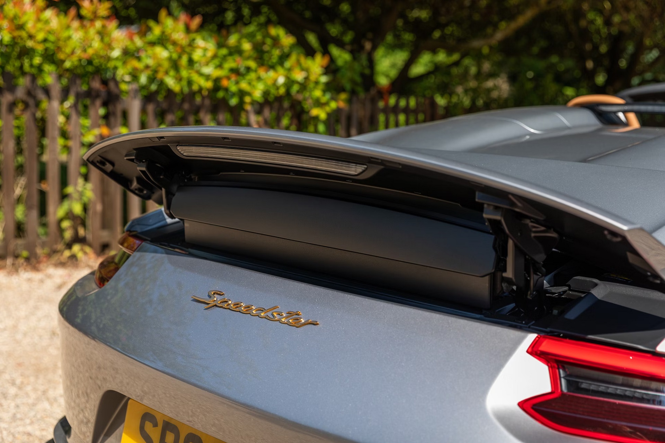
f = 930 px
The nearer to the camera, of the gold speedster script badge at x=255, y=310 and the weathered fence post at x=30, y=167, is the gold speedster script badge.
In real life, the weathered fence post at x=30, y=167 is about 0.9 meters long.
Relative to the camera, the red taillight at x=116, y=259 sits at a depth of 2.2 meters.
